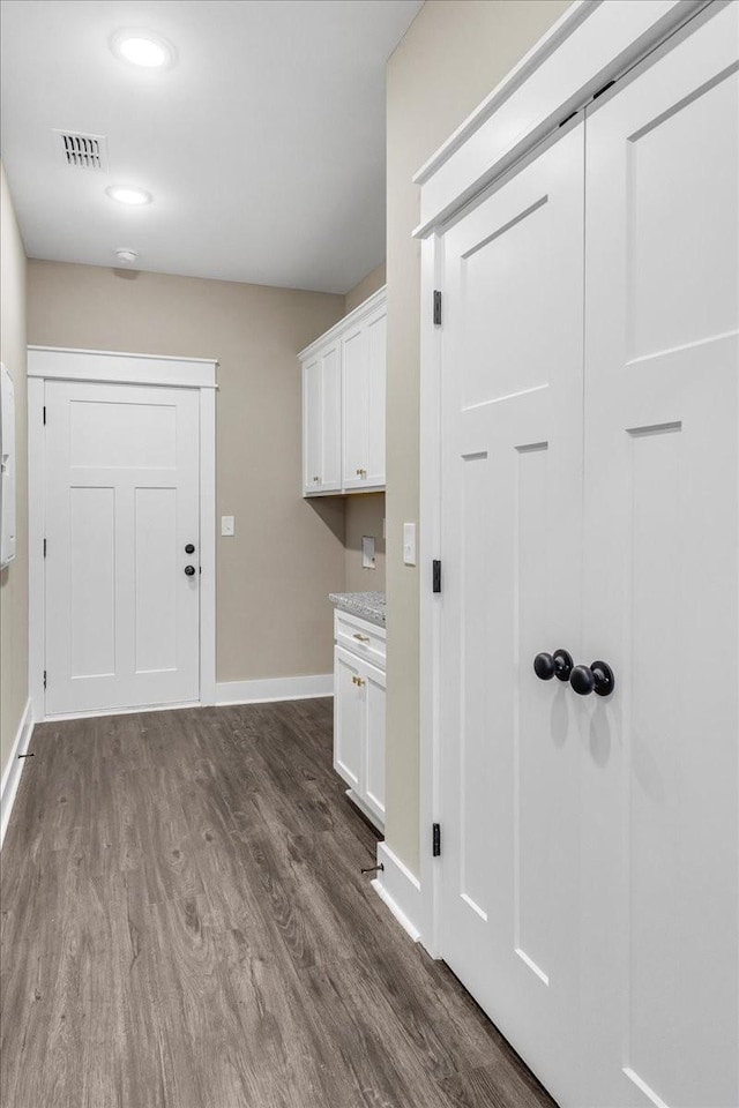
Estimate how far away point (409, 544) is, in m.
2.090
